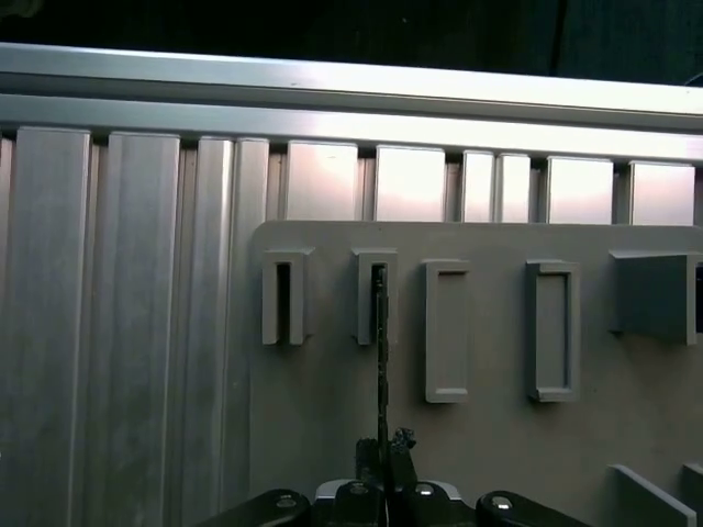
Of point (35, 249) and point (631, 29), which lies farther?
point (631, 29)

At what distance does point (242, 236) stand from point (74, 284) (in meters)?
0.076

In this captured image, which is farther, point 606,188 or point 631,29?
point 631,29

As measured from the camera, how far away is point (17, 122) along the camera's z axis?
0.186 meters

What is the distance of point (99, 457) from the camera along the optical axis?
0.188m

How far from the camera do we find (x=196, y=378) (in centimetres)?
18.9

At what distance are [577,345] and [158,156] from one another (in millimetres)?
195

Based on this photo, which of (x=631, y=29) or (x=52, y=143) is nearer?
(x=52, y=143)

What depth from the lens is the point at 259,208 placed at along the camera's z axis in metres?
0.191

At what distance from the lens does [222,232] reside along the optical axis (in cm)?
19.0

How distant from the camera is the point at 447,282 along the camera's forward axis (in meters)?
0.180

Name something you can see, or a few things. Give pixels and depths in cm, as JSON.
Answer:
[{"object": "matching narrow holder", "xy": [283, 299], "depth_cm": 16.8}, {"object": "ram", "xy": [380, 351], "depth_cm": 16.4}, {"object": "plate", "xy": [493, 462], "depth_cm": 19.0}]

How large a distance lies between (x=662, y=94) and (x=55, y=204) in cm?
27.8

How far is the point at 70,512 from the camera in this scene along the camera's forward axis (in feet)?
0.617

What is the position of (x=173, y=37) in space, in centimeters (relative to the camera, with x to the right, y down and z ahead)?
(-40.8, -53.4, 99.3)

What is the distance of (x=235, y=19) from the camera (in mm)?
993

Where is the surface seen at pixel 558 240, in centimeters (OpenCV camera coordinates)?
(9.2, -1.3, 19.1)

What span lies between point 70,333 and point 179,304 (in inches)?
1.91
